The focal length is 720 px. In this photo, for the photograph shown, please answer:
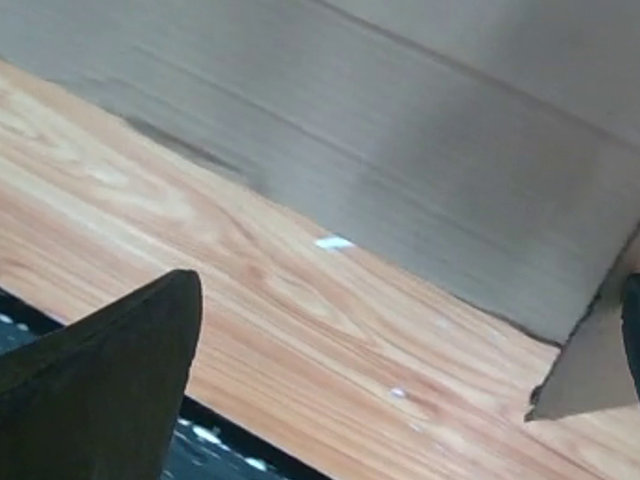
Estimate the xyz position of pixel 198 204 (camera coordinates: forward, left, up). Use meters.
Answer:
(0.240, 0.039, 0.012)

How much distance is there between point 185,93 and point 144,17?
0.079 ft

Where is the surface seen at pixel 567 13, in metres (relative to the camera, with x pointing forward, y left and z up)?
(0.160, -0.058, 0.053)

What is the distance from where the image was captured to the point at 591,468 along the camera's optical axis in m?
0.227

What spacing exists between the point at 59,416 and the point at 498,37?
12.7 centimetres

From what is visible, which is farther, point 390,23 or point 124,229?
point 124,229

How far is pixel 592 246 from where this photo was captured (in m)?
0.187

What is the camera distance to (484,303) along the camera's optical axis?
21.2 centimetres

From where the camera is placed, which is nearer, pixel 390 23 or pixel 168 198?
pixel 390 23

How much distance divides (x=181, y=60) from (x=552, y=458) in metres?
0.171

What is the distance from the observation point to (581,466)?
0.228 meters

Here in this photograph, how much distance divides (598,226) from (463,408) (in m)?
0.084

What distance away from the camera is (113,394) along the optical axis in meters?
0.116

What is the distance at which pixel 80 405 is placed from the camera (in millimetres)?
105

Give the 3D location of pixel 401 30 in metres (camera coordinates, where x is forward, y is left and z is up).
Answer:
(0.180, -0.021, 0.054)

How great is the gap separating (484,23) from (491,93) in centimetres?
1.8

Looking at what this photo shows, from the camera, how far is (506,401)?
0.747 feet

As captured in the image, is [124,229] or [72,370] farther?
[124,229]

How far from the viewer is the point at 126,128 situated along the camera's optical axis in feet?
0.775

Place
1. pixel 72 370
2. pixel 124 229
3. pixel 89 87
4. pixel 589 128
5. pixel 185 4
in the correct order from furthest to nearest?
pixel 124 229 > pixel 89 87 > pixel 185 4 > pixel 589 128 > pixel 72 370

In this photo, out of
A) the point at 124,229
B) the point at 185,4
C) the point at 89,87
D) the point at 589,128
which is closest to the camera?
the point at 589,128

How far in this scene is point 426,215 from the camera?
0.205 meters

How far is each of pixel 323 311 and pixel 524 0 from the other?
121 millimetres
